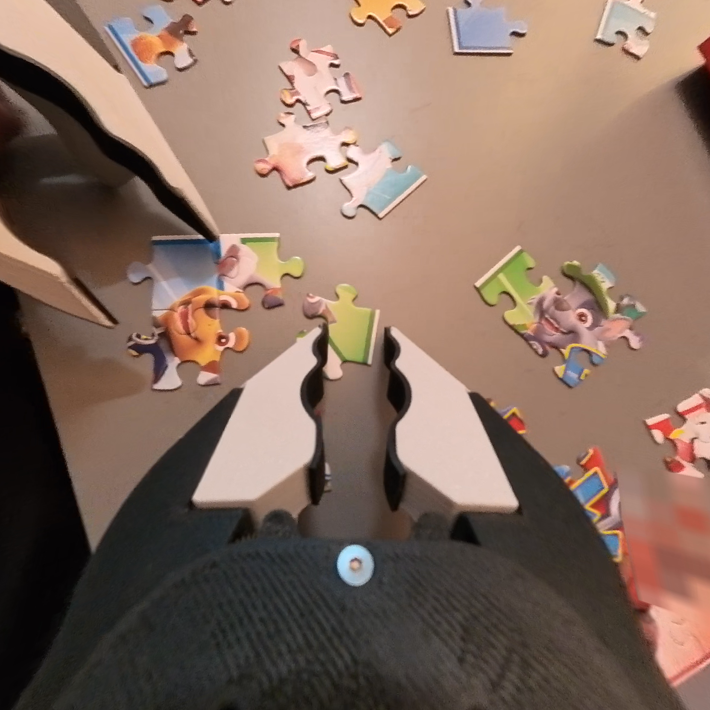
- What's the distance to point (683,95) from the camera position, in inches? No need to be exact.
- Estimated at 8 in.
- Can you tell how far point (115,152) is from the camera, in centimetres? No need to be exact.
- I'd say 12 cm.
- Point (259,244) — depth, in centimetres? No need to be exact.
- Point (259,244) sits about 16 cm away.
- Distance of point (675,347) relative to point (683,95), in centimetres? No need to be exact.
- That's roughly 17 cm.
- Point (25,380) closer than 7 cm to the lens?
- No
